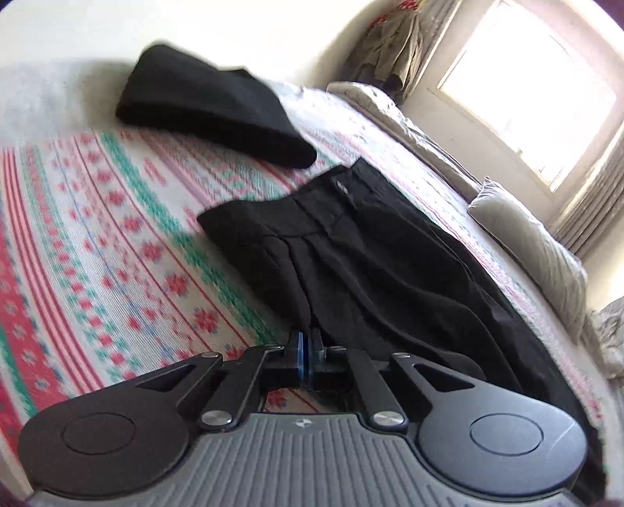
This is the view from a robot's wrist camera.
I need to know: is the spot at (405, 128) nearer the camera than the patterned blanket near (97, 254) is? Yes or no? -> no
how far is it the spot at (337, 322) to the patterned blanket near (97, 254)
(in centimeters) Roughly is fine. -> It comes to 16 cm.
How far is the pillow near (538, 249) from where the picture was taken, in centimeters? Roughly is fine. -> Somewhere near 71 cm.
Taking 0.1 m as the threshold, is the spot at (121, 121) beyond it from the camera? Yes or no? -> yes
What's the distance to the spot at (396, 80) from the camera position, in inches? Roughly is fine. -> Its depth is about 68 in.
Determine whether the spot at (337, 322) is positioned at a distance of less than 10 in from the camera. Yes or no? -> yes
